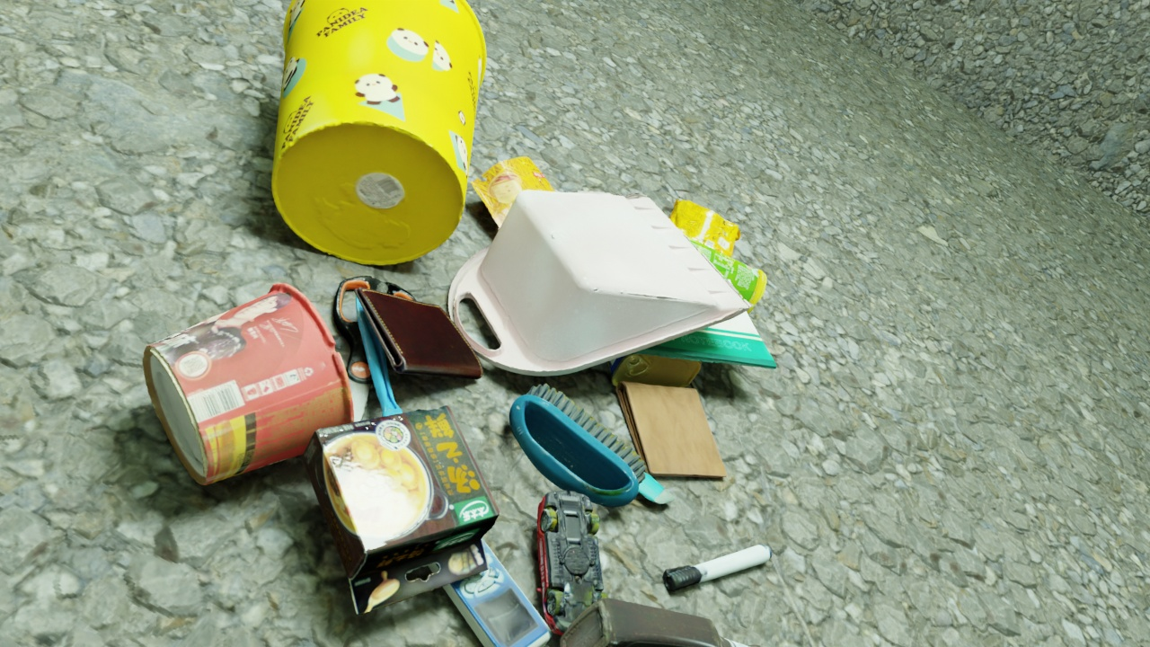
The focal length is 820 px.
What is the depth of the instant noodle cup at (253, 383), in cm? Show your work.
Edge pixels: (161, 424), (335, 340)
Actual size ~ 14.5 cm
Apparent size = sqrt((335 - 161)**2 + (424 - 340)**2) = 193 px
Distance = focal length * actual size / apparent size = 820 * 14.5 / 193 = 61.6 cm
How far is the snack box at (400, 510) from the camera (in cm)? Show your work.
Edge pixels: (373, 418), (432, 589)
Actual size ~ 13.5 cm
Apparent size = sqrt((432 - 373)**2 + (589 - 418)**2) = 181 px
Distance = focal length * actual size / apparent size = 820 * 13.5 / 181 = 61.2 cm
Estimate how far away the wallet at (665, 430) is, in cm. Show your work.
Edge pixels: (618, 386), (725, 476)
Actual size ~ 14.9 cm
Apparent size = sqrt((725 - 618)**2 + (476 - 386)**2) = 140 px
Distance = focal length * actual size / apparent size = 820 * 14.9 / 140 = 87.3 cm
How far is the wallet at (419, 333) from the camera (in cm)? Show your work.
Edge pixels: (357, 290), (480, 376)
Actual size ~ 14.1 cm
Apparent size = sqrt((480 - 357)**2 + (376 - 290)**2) = 150 px
Distance = focal length * actual size / apparent size = 820 * 14.1 / 150 = 77.1 cm
